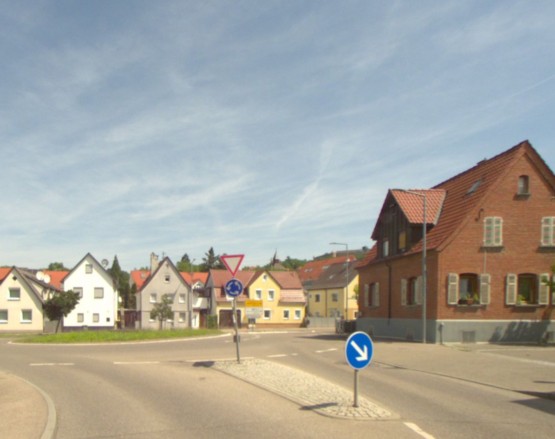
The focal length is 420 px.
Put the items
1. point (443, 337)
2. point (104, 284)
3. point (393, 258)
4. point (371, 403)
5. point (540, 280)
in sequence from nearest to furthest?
point (371, 403) → point (443, 337) → point (540, 280) → point (393, 258) → point (104, 284)

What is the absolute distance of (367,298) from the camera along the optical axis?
30.4 metres

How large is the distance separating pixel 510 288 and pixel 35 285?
1713 inches

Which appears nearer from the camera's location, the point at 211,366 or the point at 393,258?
the point at 211,366

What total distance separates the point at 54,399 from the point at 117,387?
1.82m

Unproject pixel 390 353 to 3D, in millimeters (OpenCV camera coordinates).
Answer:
(4740, 5854, 19198)

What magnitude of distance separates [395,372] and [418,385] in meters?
2.58

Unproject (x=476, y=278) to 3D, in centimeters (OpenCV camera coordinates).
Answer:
(935, 320, 2351)

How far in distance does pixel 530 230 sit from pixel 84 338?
2360 cm

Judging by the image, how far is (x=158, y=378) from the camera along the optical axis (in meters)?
10.7

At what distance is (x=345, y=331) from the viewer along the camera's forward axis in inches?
1328

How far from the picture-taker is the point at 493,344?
22815 millimetres

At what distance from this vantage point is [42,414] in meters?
5.85

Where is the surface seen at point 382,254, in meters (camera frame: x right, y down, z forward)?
(6.25, 2.49, 29.43)

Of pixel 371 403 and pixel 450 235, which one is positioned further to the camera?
pixel 450 235

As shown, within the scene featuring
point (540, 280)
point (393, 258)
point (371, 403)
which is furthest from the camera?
point (393, 258)

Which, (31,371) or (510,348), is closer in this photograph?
(31,371)

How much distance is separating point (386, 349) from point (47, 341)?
18.1m

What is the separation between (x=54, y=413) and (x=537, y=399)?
989cm

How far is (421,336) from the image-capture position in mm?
23661

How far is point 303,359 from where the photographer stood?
1670 centimetres

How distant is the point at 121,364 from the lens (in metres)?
13.5

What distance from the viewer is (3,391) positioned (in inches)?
304
